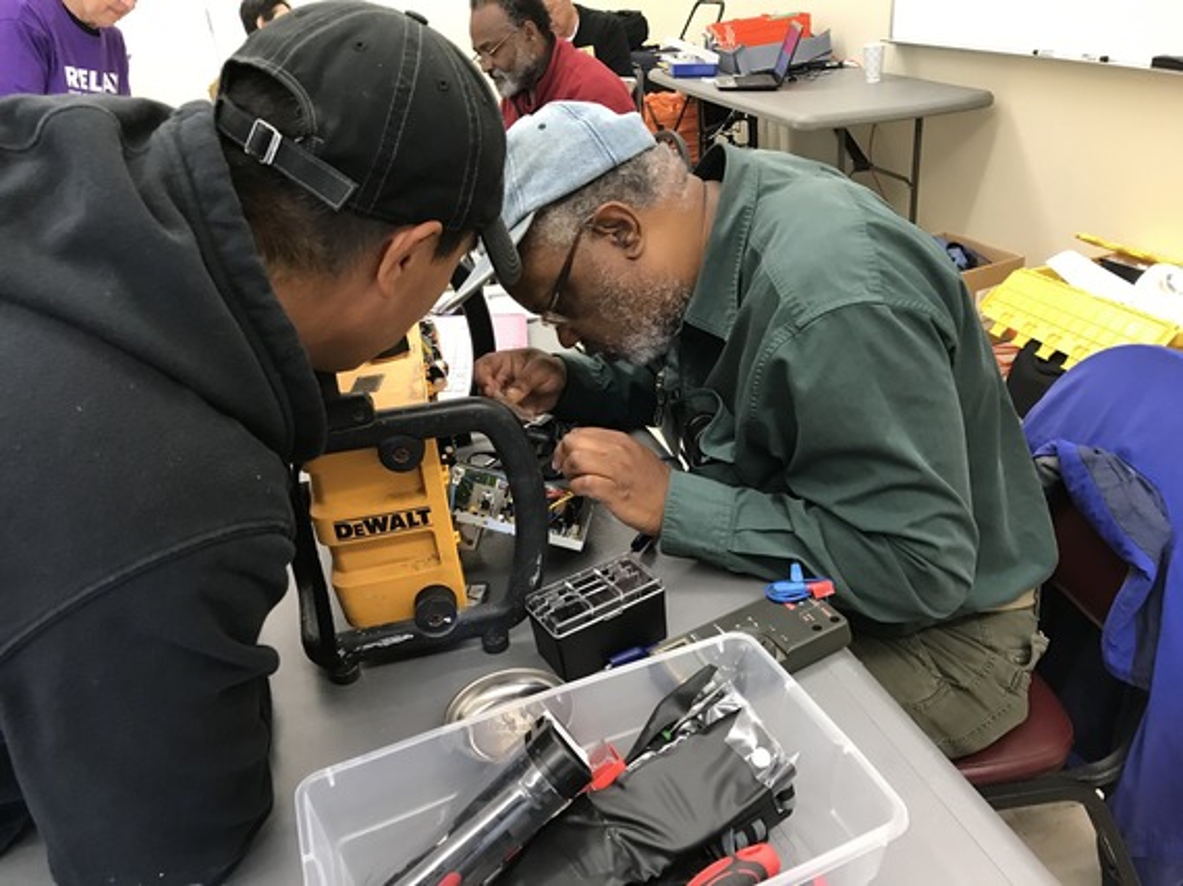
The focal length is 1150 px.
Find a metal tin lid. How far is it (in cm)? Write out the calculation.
Location: (511, 716)
Edges: (445, 721), (561, 683)
Size in the image = sqrt((561 - 445)^2 + (721 - 683)^2) = 122 px
Actual size: about 10.8 cm
Distance = focal length * actual size / size in the image = 1150 * 10.8 / 122 = 101.8 cm
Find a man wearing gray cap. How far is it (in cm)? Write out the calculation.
Location: (787, 395)
Edges: (526, 121), (1036, 656)
Size in the image = sqrt((1036 - 526)^2 + (656 - 121)^2) = 739 px
Actual size: about 78.7 cm
Distance = focal length * actual size / size in the image = 1150 * 78.7 / 739 = 122.5 cm
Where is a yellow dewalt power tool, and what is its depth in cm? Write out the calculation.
Location: (405, 515)
Edges: (393, 656), (426, 320)
Size in the image = sqrt((426 - 393)^2 + (656 - 320)^2) = 338 px
Actual size: about 31.1 cm
Distance = focal length * actual size / size in the image = 1150 * 31.1 / 338 = 105.8 cm
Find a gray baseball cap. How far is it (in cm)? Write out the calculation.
Location: (555, 169)
Edges: (449, 306), (609, 111)
Size in the image = sqrt((609 - 449)^2 + (306 - 111)^2) = 252 px
Actual size: about 27.3 cm
Distance = focal length * actual size / size in the image = 1150 * 27.3 / 252 = 124.6 cm
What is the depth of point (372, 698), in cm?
105.2
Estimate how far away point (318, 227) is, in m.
0.882
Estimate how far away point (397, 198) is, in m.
0.891
